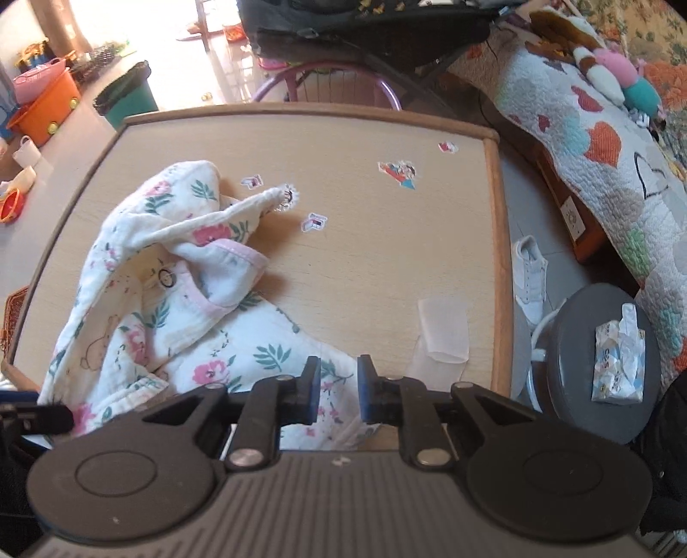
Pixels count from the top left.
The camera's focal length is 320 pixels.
(1) Please identify which of the spot at pixel x=137, y=95 and the spot at pixel x=268, y=219 is nearest the camera.
Solution: spot at pixel x=268, y=219
(2) Under 37 cm from the camera, the spot at pixel x=286, y=168? (Y/N)
Solution: Y
(3) What's the camera depth reading for the spot at pixel x=425, y=379, in cm? Digits only.
Solution: 19.6
(4) Could you check which is nearer to the camera, the spot at pixel x=183, y=74 or the spot at pixel x=477, y=122?
Solution: spot at pixel x=477, y=122
(5) Let me know the depth of the spot at pixel x=540, y=257. Use cm. Digits only.
Solution: 67.5
